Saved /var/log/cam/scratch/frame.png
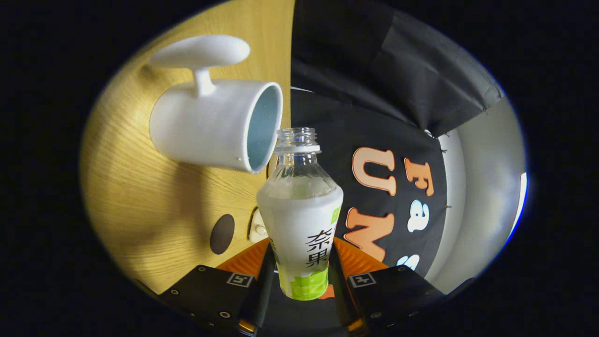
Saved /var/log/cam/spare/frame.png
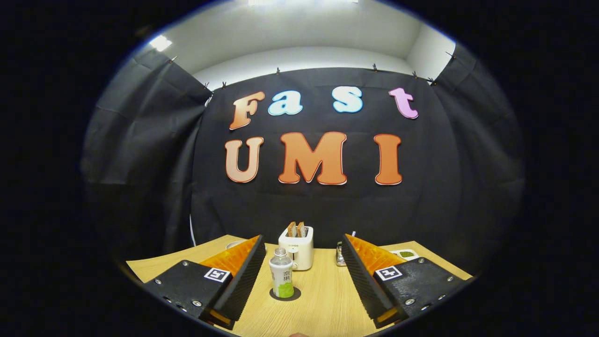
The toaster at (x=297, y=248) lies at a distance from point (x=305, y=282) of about 147 mm.
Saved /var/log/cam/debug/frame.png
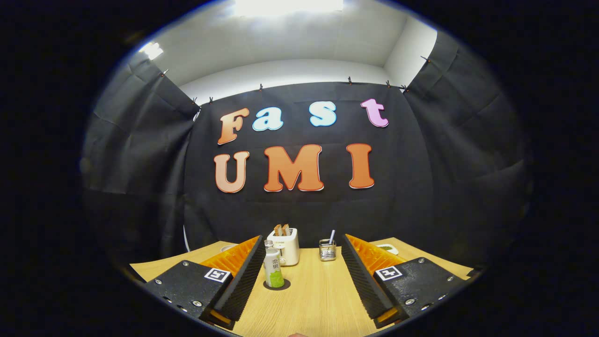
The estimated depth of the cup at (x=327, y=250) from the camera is 572 mm.
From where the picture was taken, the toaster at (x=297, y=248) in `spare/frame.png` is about 447 mm away.
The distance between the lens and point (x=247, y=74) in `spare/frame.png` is 1110 mm.
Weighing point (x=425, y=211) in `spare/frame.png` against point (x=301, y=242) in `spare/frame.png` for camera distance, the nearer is point (x=301, y=242) in `spare/frame.png`.
